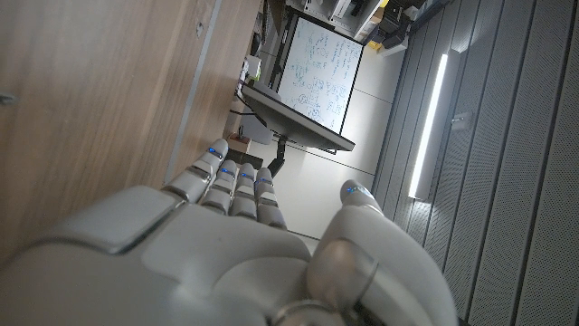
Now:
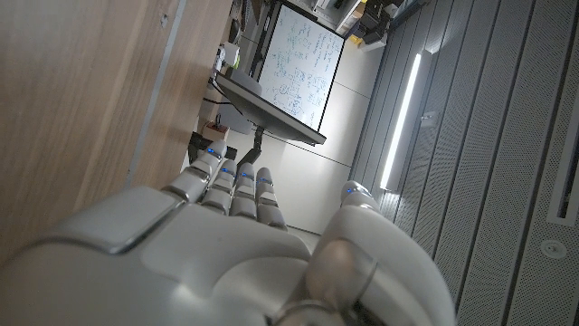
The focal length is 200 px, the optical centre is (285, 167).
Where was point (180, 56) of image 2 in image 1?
[211, 66]
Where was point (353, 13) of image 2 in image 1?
[371, 19]
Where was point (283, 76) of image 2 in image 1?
[302, 86]
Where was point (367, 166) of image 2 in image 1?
[393, 173]
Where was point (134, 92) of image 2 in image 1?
[171, 102]
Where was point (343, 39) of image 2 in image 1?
[361, 45]
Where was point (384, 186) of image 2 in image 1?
[412, 195]
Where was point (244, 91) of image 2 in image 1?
[266, 98]
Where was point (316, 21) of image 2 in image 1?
[333, 30]
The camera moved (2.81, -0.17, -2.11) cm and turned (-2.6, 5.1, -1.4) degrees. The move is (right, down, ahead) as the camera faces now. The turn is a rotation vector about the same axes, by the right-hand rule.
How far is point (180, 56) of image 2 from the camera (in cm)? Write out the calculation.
Match in image 1: (211, 66)
Lens distortion: small, but non-square pixels can throw off triangulation
Depth by eye ~ 32.4 cm
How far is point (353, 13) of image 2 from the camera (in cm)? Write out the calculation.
Match in image 1: (371, 19)
Lens distortion: small, but non-square pixels can throw off triangulation
Depth by eye ~ 196.7 cm
